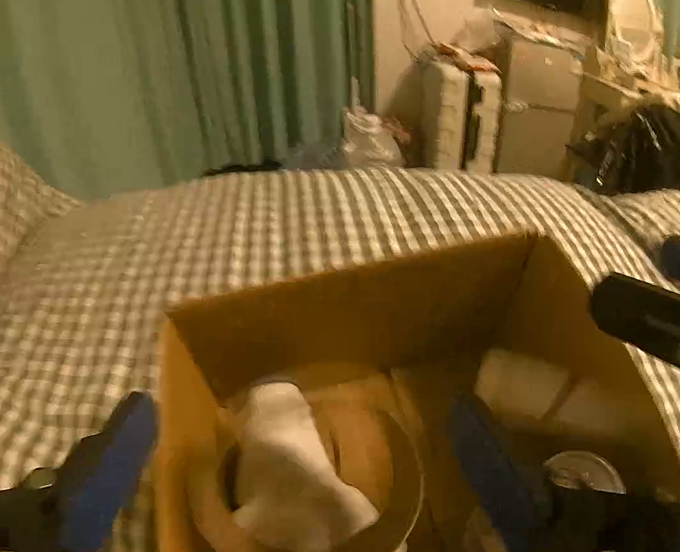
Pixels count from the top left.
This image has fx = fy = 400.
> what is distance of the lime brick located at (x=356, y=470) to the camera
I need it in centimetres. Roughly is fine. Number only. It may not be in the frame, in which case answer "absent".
absent
